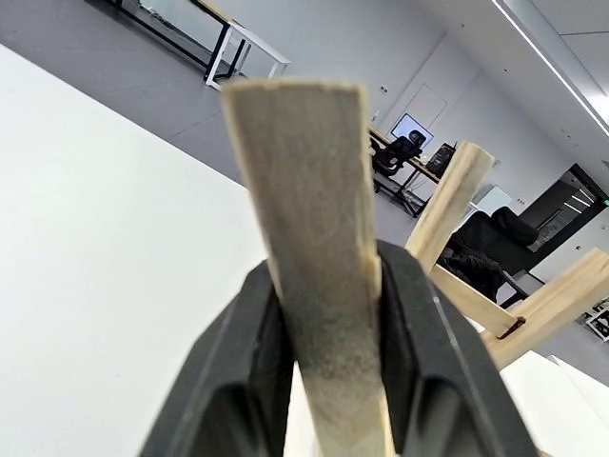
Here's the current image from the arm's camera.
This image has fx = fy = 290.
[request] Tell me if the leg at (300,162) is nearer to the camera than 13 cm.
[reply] Yes
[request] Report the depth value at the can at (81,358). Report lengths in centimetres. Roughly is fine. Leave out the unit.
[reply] Can not visible
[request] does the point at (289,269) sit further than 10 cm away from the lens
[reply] No
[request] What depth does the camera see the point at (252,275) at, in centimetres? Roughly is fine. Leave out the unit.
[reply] 7
